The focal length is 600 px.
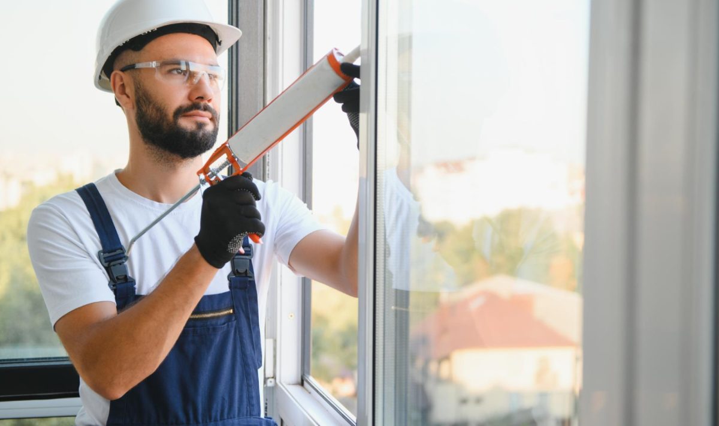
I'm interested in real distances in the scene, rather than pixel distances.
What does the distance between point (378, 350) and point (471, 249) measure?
24 centimetres

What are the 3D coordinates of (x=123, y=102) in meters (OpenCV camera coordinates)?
(-0.60, -0.28, 1.51)

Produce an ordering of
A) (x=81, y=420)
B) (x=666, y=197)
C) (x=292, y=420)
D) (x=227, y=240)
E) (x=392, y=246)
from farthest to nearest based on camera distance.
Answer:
(x=292, y=420)
(x=81, y=420)
(x=227, y=240)
(x=392, y=246)
(x=666, y=197)

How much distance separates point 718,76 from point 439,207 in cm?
30

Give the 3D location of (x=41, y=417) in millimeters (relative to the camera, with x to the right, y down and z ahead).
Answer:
(-1010, 649, 1892)

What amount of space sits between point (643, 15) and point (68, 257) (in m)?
1.19

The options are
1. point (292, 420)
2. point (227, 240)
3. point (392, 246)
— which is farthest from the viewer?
point (292, 420)

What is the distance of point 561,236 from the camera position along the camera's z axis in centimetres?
47

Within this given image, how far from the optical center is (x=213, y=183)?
125 centimetres

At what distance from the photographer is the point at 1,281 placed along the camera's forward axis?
1881 mm

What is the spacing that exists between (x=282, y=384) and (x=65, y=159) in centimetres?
99

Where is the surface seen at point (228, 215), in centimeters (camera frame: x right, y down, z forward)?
(-25, 0, 116)

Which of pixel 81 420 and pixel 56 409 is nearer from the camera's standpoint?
pixel 81 420

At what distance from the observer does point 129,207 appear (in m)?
1.43

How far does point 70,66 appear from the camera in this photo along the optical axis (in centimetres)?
188

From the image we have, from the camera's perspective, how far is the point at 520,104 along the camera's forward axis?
504 mm

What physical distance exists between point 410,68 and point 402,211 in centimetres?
17

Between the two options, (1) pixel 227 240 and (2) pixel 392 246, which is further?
(1) pixel 227 240

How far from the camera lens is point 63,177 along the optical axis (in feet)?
6.21

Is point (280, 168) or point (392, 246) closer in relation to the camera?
point (392, 246)

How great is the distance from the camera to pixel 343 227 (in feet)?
5.43

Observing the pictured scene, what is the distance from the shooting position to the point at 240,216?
46.3 inches

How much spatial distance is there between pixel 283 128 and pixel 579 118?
723 millimetres
